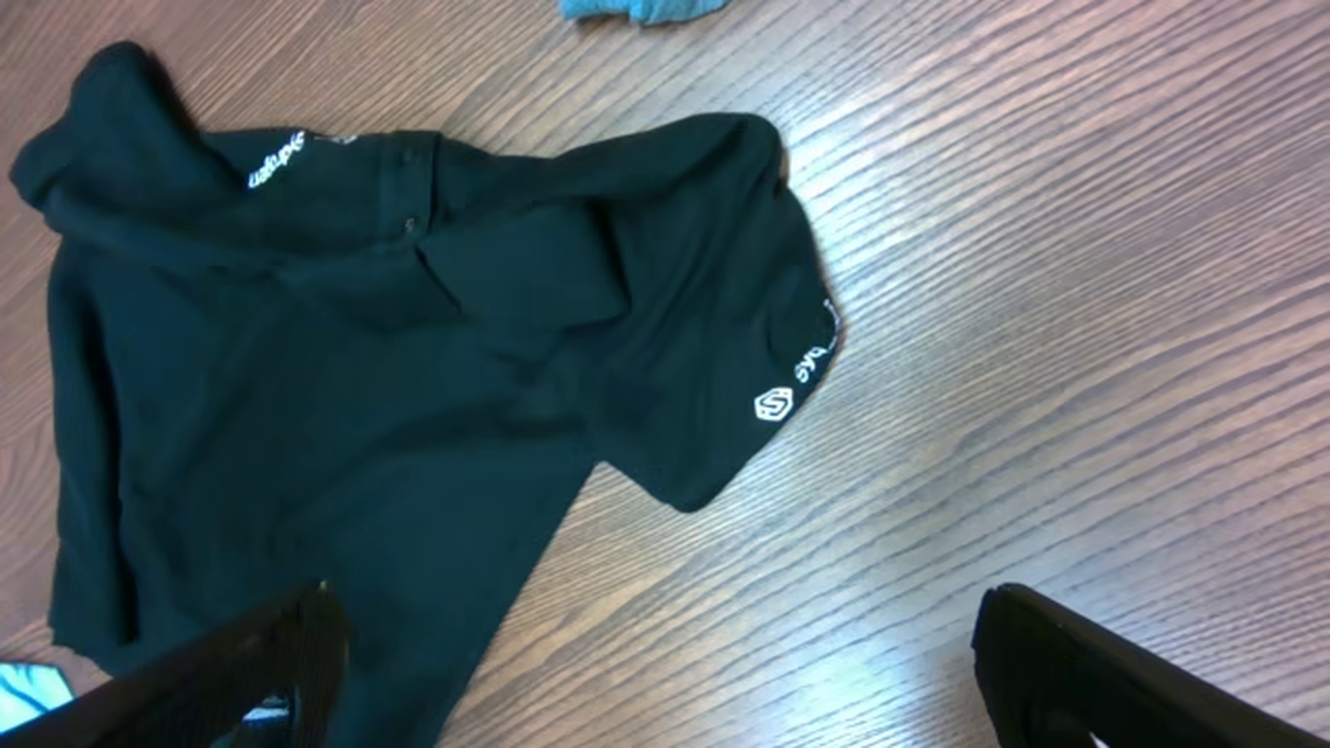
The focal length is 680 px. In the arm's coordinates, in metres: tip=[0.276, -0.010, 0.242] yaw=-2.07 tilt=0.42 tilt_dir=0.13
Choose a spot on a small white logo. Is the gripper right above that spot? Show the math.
Small white logo: at (774, 404)
Going straight down, the gripper lands at: (786, 401)
Error right in the image ≈ -0.005 m
Error up in the image ≈ -0.001 m
Image right, in the arm's axes = (cos(yaw), sin(yaw)) = (cos(-2.07), sin(-2.07)) = (-0.479, -0.878)
Image up, in the arm's axes = (-sin(yaw), cos(yaw)) = (0.878, -0.479)
Move = error right × image right + error up × image up = -0.005 × (-0.479, -0.878) + (-0.001) × (0.878, -0.479) = (0.002, 0.005) m
Goal = tip + move = (0.276, -0.010) + (0.002, 0.005) = (0.278, -0.005) m
Distance to move = √(0.002² + 0.005²) = 0.005 m
Lined up (within 0.02 m)? 0.005 < 0.02, so yes
